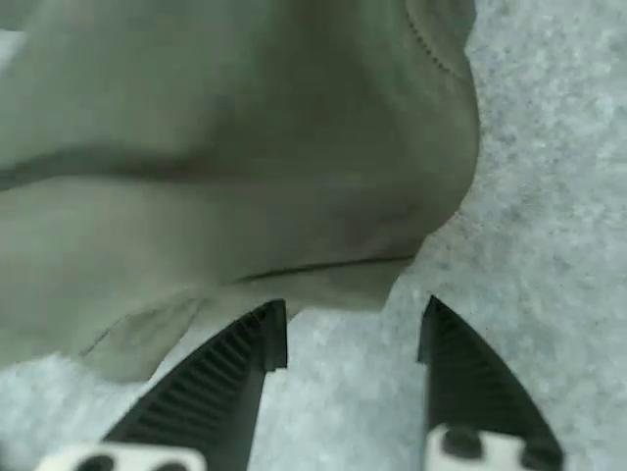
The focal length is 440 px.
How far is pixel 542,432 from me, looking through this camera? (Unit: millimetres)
Depth: 78mm.
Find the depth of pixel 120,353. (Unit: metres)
Looks like 0.176m.
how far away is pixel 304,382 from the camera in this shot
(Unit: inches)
Roughly 7.2in from the viewpoint.
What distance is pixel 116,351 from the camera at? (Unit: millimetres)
I'd say 176mm.
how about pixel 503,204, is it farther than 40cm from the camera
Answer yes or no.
no
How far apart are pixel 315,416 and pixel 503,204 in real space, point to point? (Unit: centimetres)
About 11.2cm.
